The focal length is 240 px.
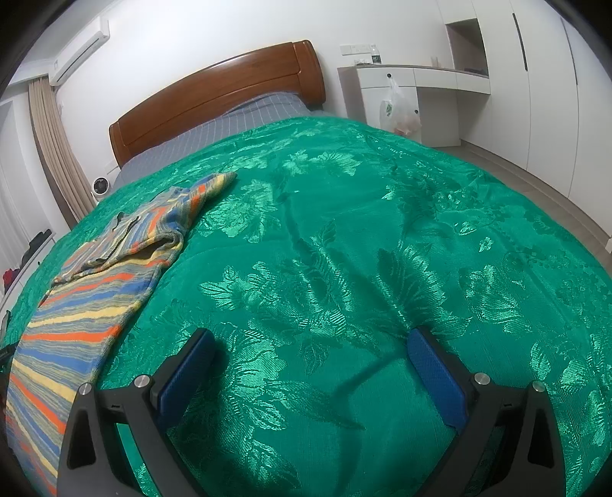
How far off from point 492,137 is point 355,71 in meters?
1.38

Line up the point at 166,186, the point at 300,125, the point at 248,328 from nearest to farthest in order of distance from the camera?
1. the point at 248,328
2. the point at 166,186
3. the point at 300,125

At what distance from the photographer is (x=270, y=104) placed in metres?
1.28

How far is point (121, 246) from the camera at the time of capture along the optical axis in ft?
0.81

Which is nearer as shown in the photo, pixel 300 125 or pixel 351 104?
pixel 300 125

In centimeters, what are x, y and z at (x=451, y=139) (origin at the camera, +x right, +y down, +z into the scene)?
(147.4, -125.4, 188.6)

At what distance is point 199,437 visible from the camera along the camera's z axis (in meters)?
0.07

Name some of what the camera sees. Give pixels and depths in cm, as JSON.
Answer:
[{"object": "white desk", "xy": [417, 78], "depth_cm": 113.9}, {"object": "bedspread", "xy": [383, 237], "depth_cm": 14.7}, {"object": "hanging plastic bag", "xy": [398, 111], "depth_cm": 124.5}]

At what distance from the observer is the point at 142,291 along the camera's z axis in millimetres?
161

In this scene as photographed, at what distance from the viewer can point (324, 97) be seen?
4.834 feet

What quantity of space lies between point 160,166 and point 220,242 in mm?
1308

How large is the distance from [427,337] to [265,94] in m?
1.79

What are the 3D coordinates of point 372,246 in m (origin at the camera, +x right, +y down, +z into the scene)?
(0.040, -0.009, 0.145)

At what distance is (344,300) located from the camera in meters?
0.12

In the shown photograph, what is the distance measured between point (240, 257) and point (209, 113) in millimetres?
1799

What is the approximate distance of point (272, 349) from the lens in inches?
4.22

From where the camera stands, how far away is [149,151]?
1.37 m

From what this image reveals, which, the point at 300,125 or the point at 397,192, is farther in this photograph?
the point at 300,125
